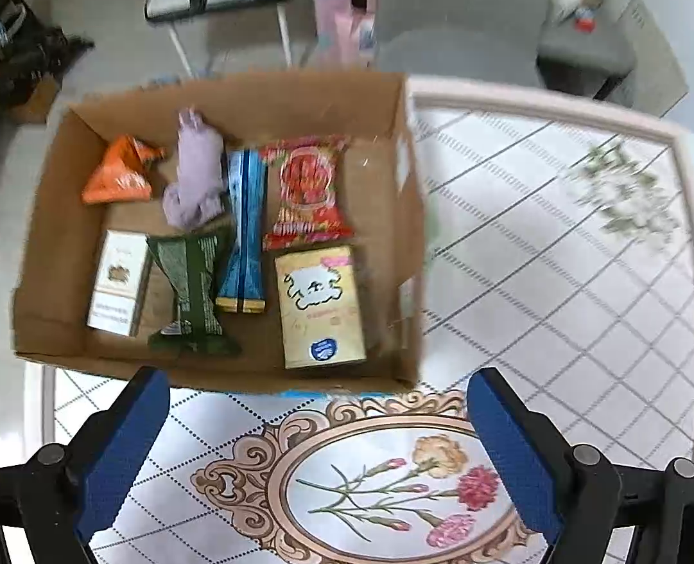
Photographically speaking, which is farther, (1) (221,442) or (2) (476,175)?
(2) (476,175)

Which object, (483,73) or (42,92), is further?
(42,92)

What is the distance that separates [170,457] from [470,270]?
34.5 cm

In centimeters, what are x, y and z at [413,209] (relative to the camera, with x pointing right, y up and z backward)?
(5.0, 5.3, -28.7)

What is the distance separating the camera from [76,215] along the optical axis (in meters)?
0.329

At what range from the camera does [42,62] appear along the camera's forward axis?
1.053 m

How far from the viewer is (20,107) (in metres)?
1.109

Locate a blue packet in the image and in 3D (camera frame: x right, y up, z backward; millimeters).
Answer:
[244, 237], at (-91, 39, -343)

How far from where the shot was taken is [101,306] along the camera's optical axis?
1.114ft

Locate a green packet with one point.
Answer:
(190, 288)

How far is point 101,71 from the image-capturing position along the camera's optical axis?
125.9cm

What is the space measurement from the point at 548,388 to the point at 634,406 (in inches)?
4.95

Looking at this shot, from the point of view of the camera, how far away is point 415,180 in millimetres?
275

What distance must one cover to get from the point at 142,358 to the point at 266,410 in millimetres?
131

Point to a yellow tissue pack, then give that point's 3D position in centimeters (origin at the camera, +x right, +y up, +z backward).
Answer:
(320, 308), at (-2.0, -2.0, -30.3)

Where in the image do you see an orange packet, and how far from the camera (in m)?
(119, 176), 0.331 m

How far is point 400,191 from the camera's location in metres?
0.330

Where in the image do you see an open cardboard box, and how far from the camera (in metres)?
(54, 205), 0.295 metres

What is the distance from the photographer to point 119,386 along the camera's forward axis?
1.142 feet

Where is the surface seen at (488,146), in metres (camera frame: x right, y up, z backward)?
(0.154, 0.143, -0.391)

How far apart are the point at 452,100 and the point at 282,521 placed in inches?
18.62

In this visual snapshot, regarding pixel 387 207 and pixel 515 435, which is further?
pixel 387 207

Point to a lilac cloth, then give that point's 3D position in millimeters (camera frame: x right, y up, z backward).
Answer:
(195, 173), at (-140, 100, -338)
